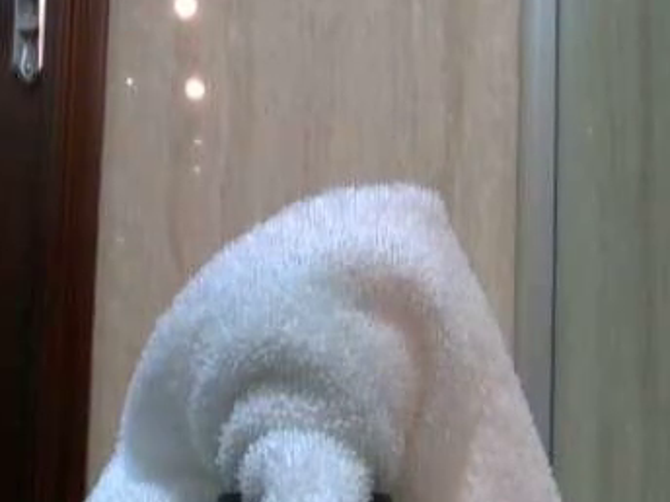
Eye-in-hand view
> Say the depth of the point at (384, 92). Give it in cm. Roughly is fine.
Roughly 76cm
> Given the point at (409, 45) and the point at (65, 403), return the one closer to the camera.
The point at (65, 403)
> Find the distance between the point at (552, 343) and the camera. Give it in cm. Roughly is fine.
Roughly 75cm
